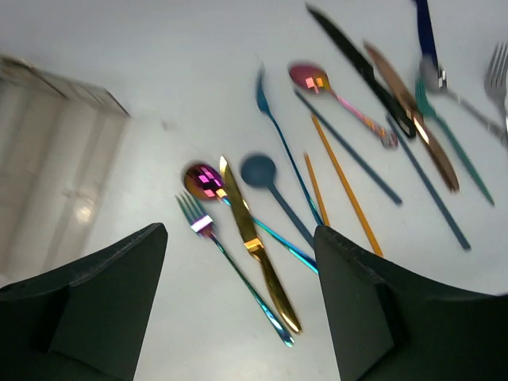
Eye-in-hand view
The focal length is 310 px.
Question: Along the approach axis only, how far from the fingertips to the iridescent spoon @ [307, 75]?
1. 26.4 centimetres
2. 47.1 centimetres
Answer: 1

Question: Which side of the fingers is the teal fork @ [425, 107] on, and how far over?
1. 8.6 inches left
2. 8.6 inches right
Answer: 2

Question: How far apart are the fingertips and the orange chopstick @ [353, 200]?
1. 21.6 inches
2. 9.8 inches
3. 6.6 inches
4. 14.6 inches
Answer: 2

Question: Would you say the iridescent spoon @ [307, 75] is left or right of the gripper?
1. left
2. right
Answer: 2

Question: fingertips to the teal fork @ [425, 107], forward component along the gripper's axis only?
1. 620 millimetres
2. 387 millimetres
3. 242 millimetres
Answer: 3

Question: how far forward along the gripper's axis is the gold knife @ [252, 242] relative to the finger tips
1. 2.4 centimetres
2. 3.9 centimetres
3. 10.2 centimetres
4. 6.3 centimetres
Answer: 3

